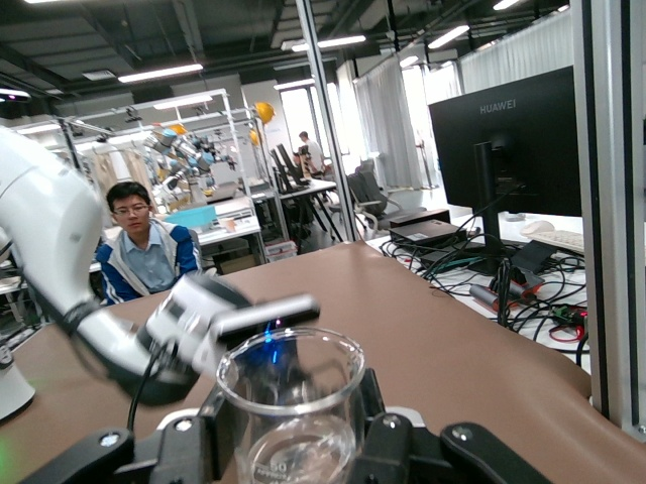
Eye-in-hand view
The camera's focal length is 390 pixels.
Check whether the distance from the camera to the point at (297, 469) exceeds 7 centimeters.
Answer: Yes
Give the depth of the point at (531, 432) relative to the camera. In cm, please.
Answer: About 47.8 centimeters
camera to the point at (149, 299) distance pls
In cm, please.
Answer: About 139.9 centimeters
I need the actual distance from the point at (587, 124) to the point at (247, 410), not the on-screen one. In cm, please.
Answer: About 42.4 centimeters
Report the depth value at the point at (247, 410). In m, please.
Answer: About 0.127 meters
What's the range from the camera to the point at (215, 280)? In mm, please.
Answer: About 420 millimeters
